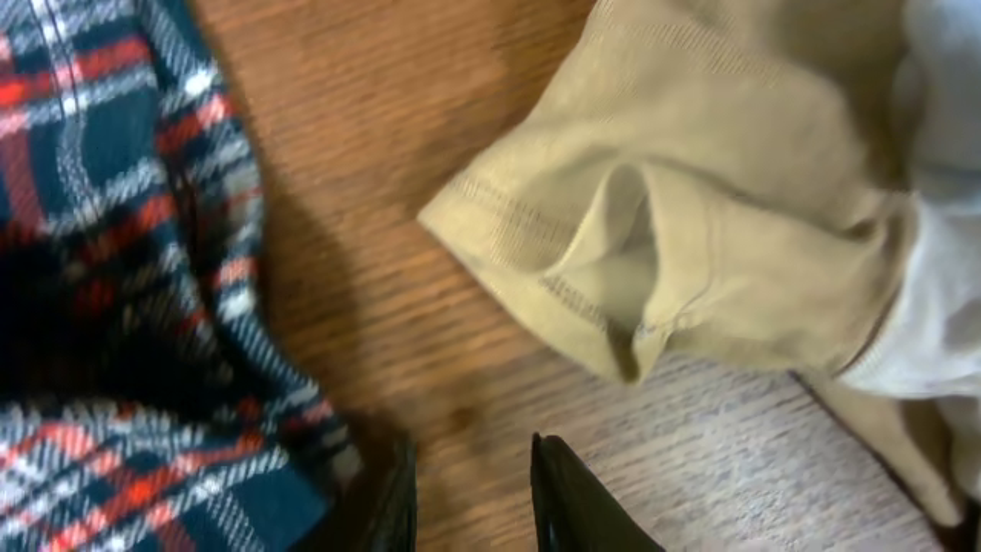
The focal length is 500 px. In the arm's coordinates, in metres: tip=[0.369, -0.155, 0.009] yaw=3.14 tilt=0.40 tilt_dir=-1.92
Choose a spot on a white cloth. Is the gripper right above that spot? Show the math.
White cloth: pixel (935, 275)
Spot straight below the gripper: (472, 421)
Error right in the image ≈ 0.086 m
Error up in the image ≈ 0.035 m
Image right, in the arm's axes = (cos(yaw), sin(yaw)) = (cos(3.14), sin(3.14)) = (-1.000, 0.002)
Image up, in the arm's axes = (-sin(yaw), cos(yaw)) = (-0.002, -1.000)
Move = error right * image right + error up * image up = 0.086 * (-1.000, 0.002) + 0.035 * (-0.002, -1.000) = (-0.086, -0.035) m
Target = tip + move = (0.369, -0.155) + (-0.086, -0.035) = (0.283, -0.190) m
Distance to move = sqrt((-0.086)^2 + (-0.035)^2) = 0.093 m
Lined up (within 0.02 m)? 0.093 >= 0.02, so no
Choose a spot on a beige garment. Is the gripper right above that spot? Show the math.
Beige garment: pixel (722, 229)
Spot straight below the gripper: (472, 421)
Error right in the image ≈ 0.040 m
Error up in the image ≈ 0.043 m
Image right, in the arm's axes = (cos(yaw), sin(yaw)) = (cos(3.14), sin(3.14)) = (-1.000, 0.002)
Image up, in the arm's axes = (-sin(yaw), cos(yaw)) = (-0.002, -1.000)
Move = error right * image right + error up * image up = 0.040 * (-1.000, 0.002) + 0.043 * (-0.002, -1.000) = (-0.040, -0.043) m
Target = tip + move = (0.369, -0.155) + (-0.040, -0.043) = (0.329, -0.198) m
Distance to move = sqrt((-0.040)^2 + (-0.043)^2) = 0.059 m
Lined up (within 0.02 m)? 0.059 >= 0.02, so no
